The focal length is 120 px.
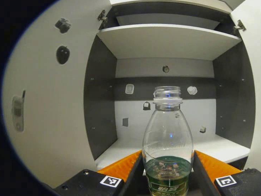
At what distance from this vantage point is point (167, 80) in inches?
19.39

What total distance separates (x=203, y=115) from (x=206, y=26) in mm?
523

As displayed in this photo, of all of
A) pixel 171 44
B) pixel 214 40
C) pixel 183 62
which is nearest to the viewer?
pixel 214 40

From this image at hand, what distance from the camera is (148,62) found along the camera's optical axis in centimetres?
51.6

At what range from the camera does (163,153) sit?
0.332 feet

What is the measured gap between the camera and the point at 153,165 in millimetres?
104

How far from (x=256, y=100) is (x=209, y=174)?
1.020ft

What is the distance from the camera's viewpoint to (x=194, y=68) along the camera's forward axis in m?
0.471

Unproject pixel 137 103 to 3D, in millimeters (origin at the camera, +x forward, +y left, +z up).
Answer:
(512, -28, -29)

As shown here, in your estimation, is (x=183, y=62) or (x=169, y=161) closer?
(x=169, y=161)

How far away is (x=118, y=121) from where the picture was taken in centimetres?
52.5

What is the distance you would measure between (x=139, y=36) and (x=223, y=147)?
537 millimetres

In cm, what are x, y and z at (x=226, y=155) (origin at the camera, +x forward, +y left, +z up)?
(20.6, -26.9, -20.3)

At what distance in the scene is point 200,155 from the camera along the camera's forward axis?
0.337 ft

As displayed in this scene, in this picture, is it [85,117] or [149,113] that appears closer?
[85,117]

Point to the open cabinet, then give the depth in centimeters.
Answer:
(165, 41), 35.4 centimeters

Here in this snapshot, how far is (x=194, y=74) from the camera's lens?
469 mm

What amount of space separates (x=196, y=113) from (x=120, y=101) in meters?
0.363
